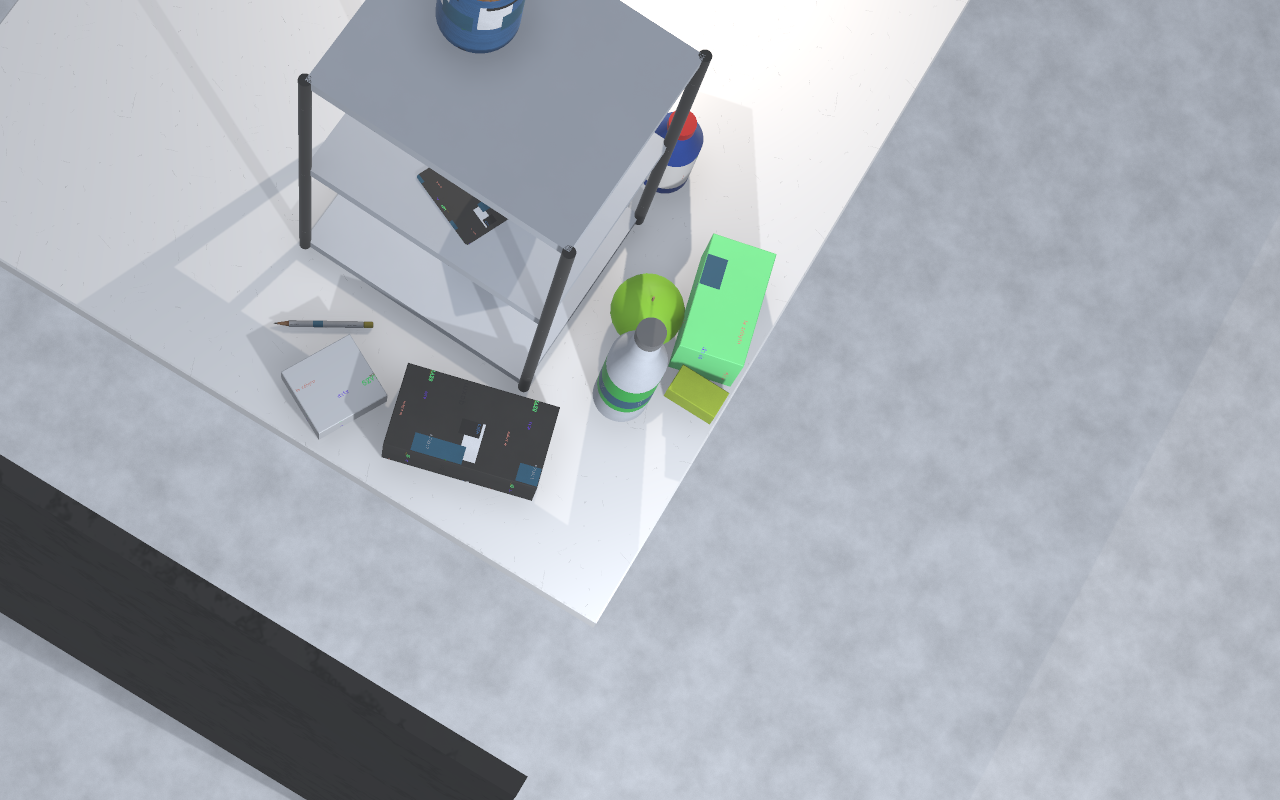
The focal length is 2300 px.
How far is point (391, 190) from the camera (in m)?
2.230
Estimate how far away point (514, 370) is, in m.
2.422
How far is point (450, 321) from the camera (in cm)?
242.6
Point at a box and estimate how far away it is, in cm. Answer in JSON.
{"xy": [334, 386], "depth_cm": 237.8}
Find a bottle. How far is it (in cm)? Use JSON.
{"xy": [632, 371], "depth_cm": 228.7}
